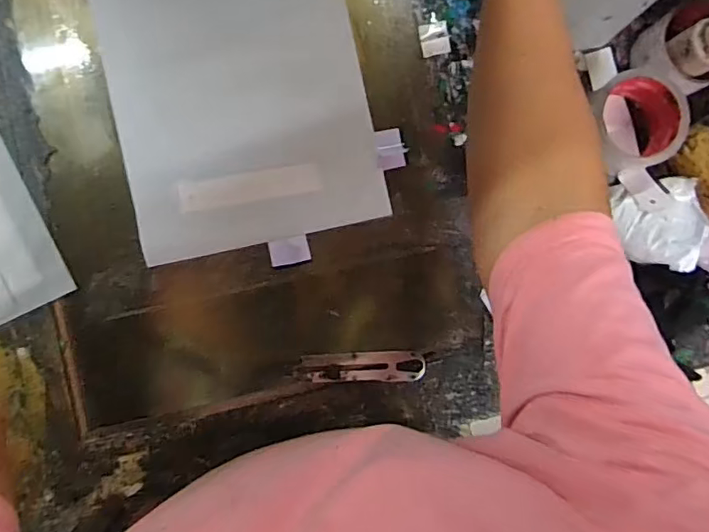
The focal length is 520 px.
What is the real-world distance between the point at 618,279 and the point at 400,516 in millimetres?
187

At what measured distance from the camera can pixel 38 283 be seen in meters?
0.495

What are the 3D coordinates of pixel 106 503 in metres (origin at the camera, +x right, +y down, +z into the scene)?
(-0.242, 0.232, 0.498)

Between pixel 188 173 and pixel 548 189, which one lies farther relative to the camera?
pixel 188 173

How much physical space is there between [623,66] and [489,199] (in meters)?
0.304

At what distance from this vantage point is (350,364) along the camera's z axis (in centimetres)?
53.0

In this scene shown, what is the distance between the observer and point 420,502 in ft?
0.993

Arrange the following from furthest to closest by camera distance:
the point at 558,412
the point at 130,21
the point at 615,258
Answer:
1. the point at 130,21
2. the point at 615,258
3. the point at 558,412

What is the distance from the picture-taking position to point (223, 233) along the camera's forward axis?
52.4 centimetres

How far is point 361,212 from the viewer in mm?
541

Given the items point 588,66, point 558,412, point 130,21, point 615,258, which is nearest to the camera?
point 558,412

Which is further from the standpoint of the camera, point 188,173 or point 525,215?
point 188,173

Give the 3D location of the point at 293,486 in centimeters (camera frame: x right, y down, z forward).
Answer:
(-4.4, 15.9, 37.3)

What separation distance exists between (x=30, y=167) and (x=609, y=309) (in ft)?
1.703

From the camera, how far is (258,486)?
385mm

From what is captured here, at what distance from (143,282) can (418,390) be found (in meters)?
0.300

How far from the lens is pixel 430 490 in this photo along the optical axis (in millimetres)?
306

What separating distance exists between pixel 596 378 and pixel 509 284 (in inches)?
3.49

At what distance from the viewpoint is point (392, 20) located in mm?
542

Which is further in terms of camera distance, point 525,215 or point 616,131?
point 616,131

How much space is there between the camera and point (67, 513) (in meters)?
0.494

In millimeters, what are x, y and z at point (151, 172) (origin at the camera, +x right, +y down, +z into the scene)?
(-199, -92, 502)

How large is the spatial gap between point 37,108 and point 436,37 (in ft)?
1.345
